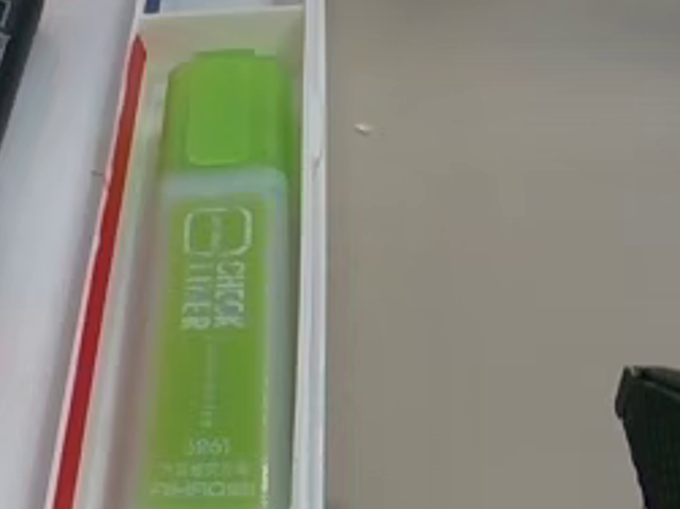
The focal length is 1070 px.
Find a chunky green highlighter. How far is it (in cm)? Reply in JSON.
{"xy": [218, 469], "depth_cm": 15.7}
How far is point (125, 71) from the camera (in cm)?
22.9
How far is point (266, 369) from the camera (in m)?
0.17
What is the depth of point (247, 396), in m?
0.16
